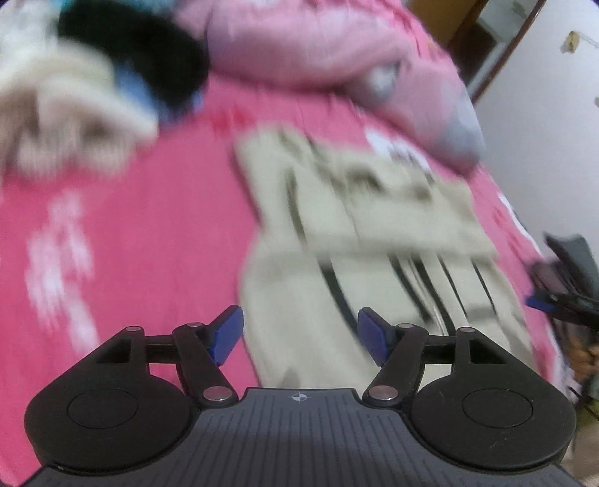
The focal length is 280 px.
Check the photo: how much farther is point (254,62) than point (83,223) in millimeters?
263 mm.

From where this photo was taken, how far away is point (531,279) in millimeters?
534 mm.

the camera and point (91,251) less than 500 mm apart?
Yep.

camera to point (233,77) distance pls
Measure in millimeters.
502 mm.

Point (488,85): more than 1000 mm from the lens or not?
Yep.

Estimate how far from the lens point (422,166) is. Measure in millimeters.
581 mm.

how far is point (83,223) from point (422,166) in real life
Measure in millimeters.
633 mm.

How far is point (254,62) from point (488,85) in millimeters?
1995 mm.

